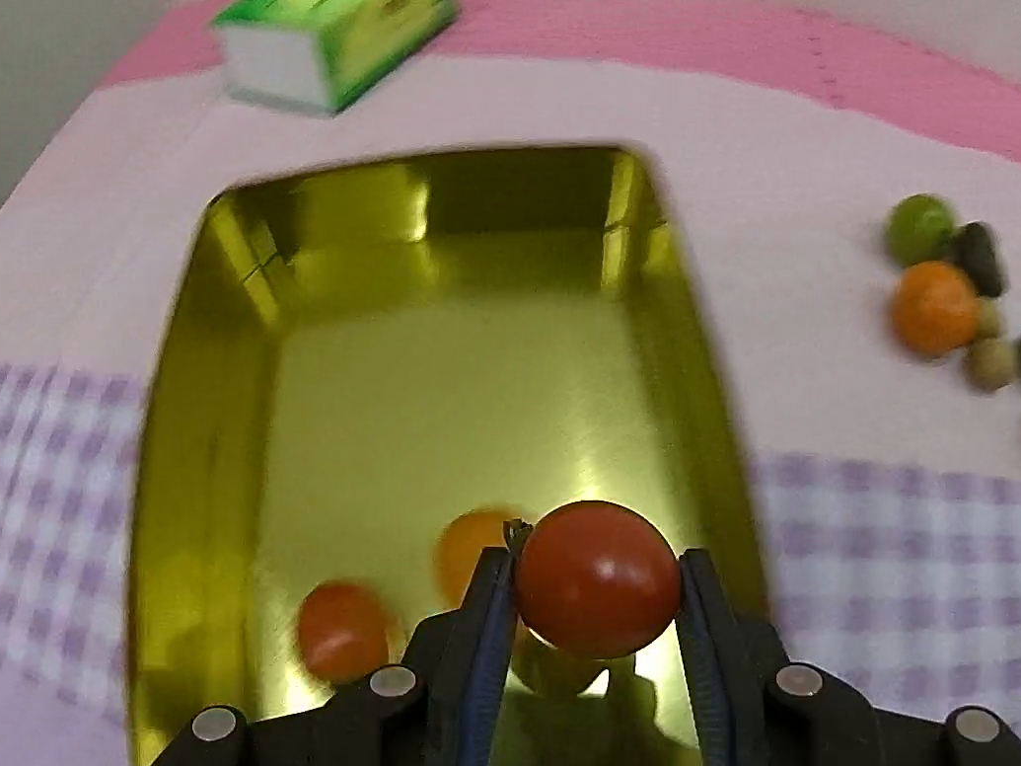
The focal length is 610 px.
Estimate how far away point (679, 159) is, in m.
0.290
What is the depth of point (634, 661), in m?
0.180
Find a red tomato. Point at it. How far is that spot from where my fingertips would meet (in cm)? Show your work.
Where the fingertips would meet: at (596, 569), depth ~ 13.1 cm
Red tomato: at (599, 579), depth ~ 10.5 cm
Forward = object depth - fingertip depth = 10.5 - 13.1 = -2.6 cm
Right of the fingertips ~ 0.1 cm
Down from the fingertips ~ -0.5 cm
Distance = sqrt(forward**2 + right**2 + down**2) = sqrt((-2.6)**2 + 0.1**2 + (-0.5)**2) = 2.6 cm
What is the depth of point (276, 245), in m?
0.226
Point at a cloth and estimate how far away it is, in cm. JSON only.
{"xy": [947, 530], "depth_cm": 21.0}
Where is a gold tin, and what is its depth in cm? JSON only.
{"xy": [444, 194], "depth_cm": 22.6}
